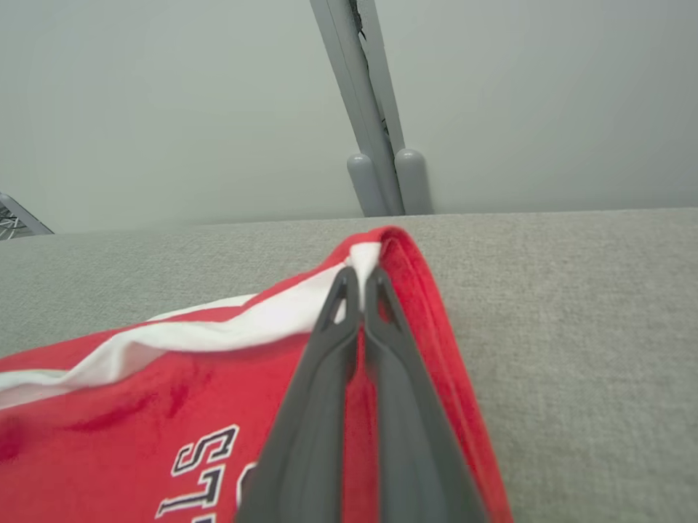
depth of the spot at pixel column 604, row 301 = 5.7in.
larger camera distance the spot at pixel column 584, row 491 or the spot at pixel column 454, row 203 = The spot at pixel column 454, row 203.
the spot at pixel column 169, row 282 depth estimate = 9.2in.
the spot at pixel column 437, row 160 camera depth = 18.0in.
